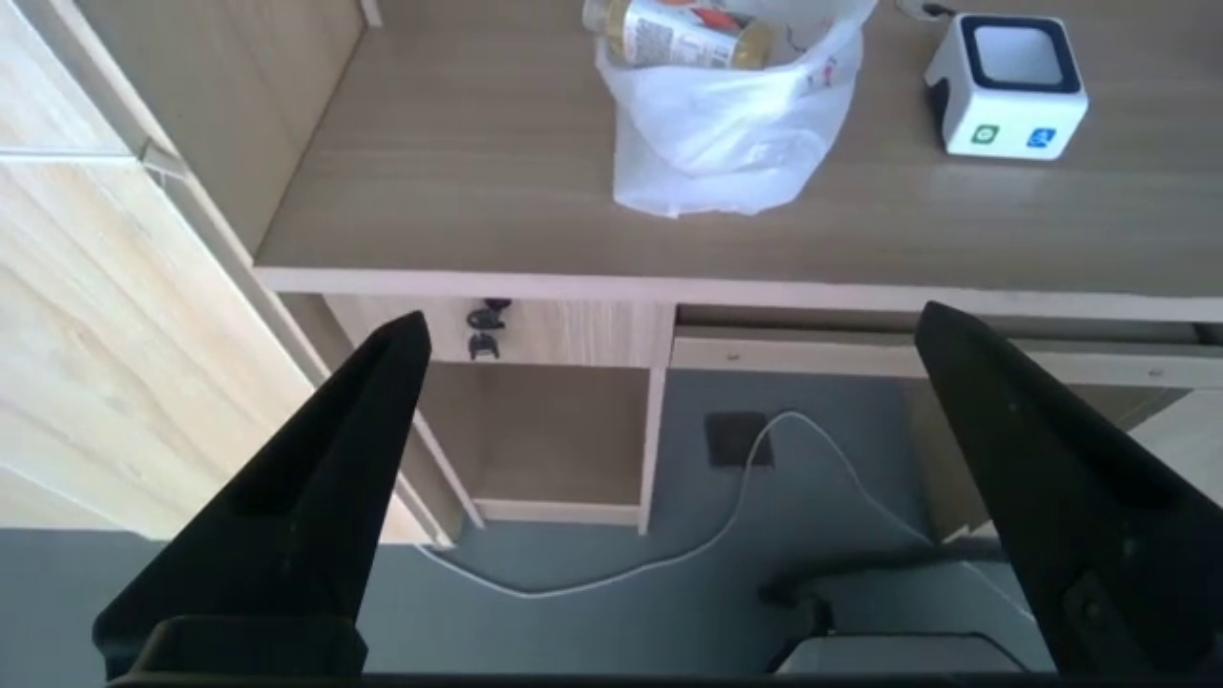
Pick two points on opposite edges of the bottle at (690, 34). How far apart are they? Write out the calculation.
Physical size ≈ 14.6 cm
Endpoints: (604, 34), (774, 34)
Apparent size = 774 - 604 = 170 px
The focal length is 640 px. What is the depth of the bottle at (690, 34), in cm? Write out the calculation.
Distance from the camera = focal length * physical size / apparent size = 640 * 14.6 / 170 = 55.0 cm
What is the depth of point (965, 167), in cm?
51.6
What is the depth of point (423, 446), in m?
0.836
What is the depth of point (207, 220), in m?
0.423
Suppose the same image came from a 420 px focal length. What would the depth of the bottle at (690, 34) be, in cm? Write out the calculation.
Distance from the camera = focal length * physical size / apparent size = 420 * 14.6 / 170 = 36.1 cm
